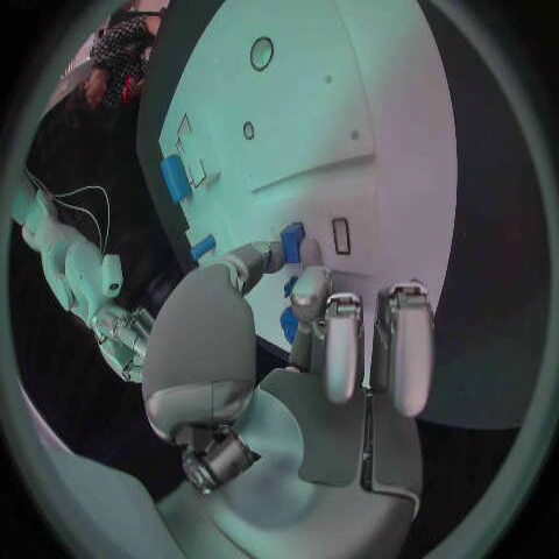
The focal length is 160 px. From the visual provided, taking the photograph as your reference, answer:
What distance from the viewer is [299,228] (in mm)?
125

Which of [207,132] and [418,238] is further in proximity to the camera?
[207,132]

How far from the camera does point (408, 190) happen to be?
0.250 ft

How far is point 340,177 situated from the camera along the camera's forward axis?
0.096 m

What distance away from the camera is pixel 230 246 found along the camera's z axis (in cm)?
20.7

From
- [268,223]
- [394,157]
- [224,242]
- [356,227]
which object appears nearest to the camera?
[394,157]

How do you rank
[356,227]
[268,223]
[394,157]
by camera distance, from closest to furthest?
1. [394,157]
2. [356,227]
3. [268,223]

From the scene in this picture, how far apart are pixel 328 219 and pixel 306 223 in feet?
0.064

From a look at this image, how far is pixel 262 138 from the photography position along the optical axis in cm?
10.6

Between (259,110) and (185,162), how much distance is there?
0.144m

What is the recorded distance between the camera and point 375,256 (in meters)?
0.109

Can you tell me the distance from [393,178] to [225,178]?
0.503 ft

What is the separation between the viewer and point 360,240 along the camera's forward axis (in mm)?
109

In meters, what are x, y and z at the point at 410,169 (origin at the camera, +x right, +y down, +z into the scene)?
(0.079, -0.055, 0.070)

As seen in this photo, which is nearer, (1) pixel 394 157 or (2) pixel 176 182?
(1) pixel 394 157

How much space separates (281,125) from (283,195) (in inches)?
1.79

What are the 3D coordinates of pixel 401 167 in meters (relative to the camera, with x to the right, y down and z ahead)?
(0.074, -0.056, 0.072)

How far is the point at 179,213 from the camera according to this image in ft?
0.845

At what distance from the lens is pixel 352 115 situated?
0.070m

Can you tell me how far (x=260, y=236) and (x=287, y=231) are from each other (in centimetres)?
4.9

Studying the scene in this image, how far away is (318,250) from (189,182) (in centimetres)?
20.1

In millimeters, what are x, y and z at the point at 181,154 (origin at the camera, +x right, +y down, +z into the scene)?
(-144, -146, 174)

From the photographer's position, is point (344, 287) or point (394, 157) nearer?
point (394, 157)
